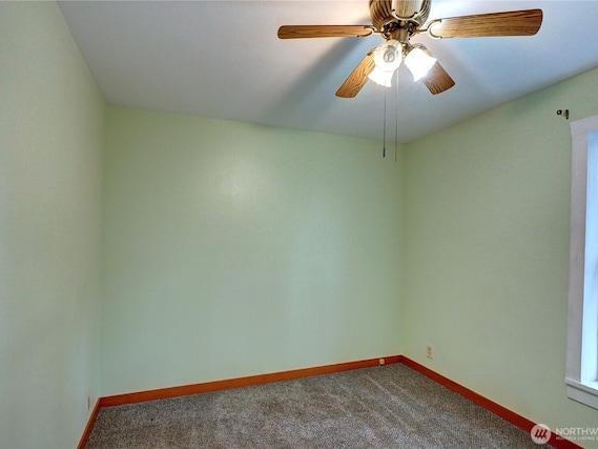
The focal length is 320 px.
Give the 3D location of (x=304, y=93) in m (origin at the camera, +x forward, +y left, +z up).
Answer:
(2.25, -0.03, 0.93)

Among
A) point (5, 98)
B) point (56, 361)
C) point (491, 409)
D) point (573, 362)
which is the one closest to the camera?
point (5, 98)

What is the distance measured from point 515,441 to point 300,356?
66.3 inches

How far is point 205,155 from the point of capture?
2712 mm

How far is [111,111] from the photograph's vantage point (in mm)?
2459

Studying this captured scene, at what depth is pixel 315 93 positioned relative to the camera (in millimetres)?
2256

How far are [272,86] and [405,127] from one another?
142 cm

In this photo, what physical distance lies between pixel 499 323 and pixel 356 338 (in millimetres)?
1304

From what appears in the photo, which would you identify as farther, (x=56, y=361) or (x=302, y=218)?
(x=302, y=218)

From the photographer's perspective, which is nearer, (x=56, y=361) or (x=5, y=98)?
(x=5, y=98)

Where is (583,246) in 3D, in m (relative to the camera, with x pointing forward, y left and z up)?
(1.93, -1.69, -0.13)

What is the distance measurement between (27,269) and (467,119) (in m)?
3.06

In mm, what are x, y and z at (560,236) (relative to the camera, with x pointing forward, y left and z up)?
(2051, -1651, -73)

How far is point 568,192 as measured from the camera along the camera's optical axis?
202 centimetres

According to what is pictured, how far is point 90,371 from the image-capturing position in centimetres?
217

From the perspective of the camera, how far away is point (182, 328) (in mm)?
2634

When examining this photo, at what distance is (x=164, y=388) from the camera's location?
2.58 metres

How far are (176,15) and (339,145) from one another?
2011 mm

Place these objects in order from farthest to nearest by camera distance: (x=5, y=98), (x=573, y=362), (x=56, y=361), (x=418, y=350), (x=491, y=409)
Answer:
1. (x=418, y=350)
2. (x=491, y=409)
3. (x=573, y=362)
4. (x=56, y=361)
5. (x=5, y=98)

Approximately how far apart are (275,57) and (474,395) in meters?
2.90

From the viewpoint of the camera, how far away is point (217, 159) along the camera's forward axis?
9.02ft

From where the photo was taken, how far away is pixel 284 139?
2985 millimetres

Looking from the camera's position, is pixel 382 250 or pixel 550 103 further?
pixel 382 250
